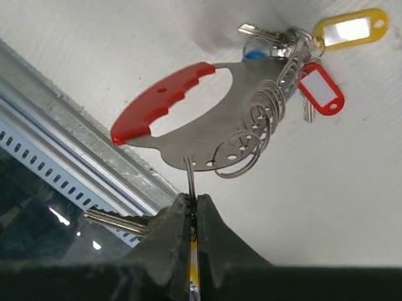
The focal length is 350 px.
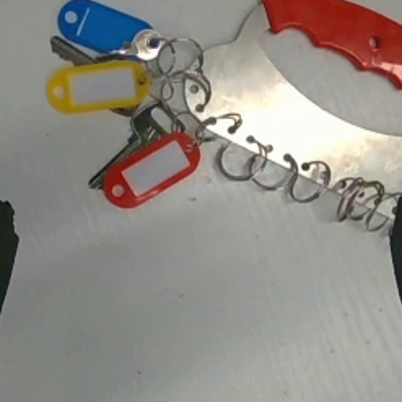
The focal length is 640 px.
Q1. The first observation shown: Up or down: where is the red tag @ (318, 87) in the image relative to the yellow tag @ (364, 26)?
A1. Down

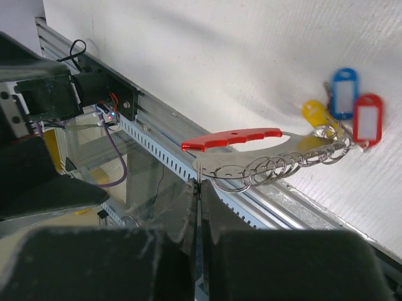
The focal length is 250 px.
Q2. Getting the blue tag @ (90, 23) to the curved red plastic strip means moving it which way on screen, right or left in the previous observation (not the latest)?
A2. Right

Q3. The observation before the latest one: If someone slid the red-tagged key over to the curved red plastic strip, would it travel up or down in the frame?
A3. Up

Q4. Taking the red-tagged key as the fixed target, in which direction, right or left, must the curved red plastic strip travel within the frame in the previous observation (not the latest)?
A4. Left

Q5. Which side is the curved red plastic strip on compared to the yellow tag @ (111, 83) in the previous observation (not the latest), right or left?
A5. Right

